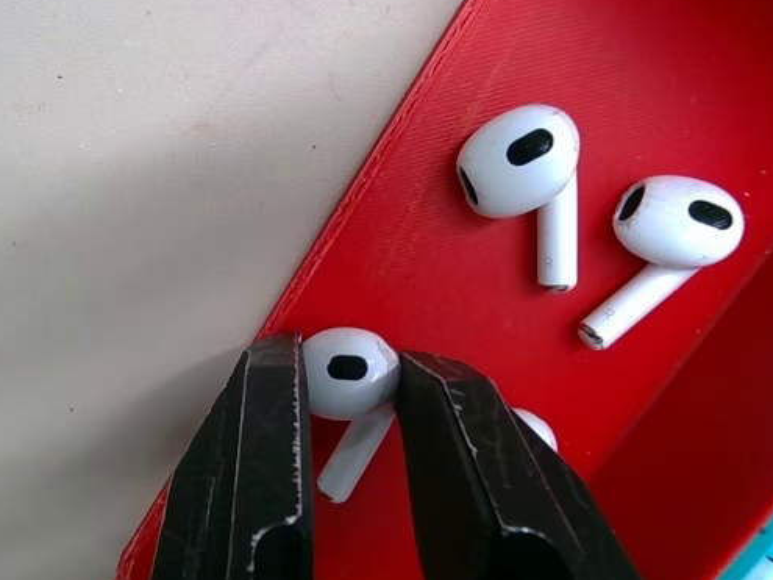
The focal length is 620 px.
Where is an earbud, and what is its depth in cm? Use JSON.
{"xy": [681, 224], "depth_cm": 9.6}
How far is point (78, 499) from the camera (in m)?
0.114
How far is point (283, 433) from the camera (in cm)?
7.0
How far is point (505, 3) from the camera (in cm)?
9.6
